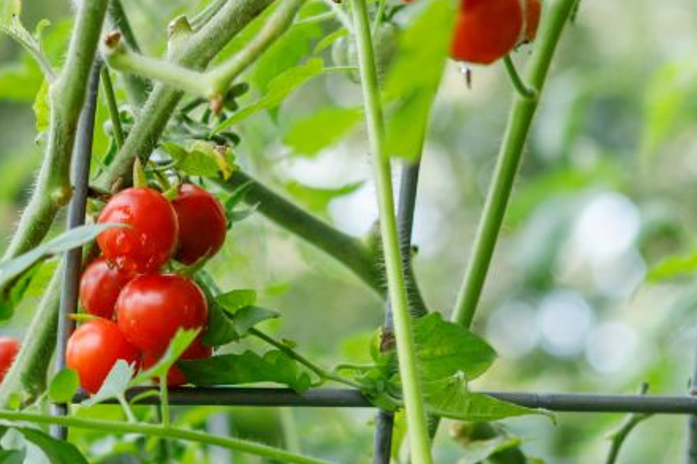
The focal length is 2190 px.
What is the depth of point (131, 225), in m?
0.866
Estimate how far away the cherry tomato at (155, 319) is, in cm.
86.2
